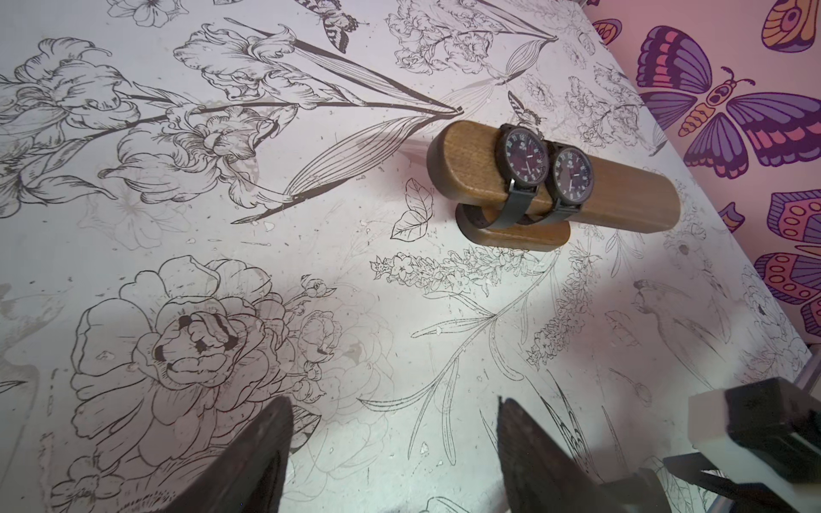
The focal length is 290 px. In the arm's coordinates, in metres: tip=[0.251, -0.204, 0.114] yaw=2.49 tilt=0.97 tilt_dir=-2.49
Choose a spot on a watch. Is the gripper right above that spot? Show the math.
Watch: at (568, 182)
Going straight down, the gripper lands at: (338, 408)
Offset right in the picture ≈ 0.138 m
Offset up in the picture ≈ 0.136 m
Picture right, in the arm's axes = (cos(yaw), sin(yaw)) = (cos(2.49), sin(2.49)) = (-0.795, 0.606)
Picture up, in the arm's axes = (-sin(yaw), cos(yaw)) = (-0.606, -0.795)
Move = offset right · picture right + offset up · picture up = 0.138 · (-0.795, 0.606) + 0.136 · (-0.606, -0.795) = (-0.192, -0.024) m
New position = tip + move = (0.251, -0.204) + (-0.192, -0.024) = (0.059, -0.228) m
Distance to move = √((-0.192)² + (-0.024)²) = 0.193 m
Lined up (within 0.02 m)? 0.193 ≥ 0.02, so no
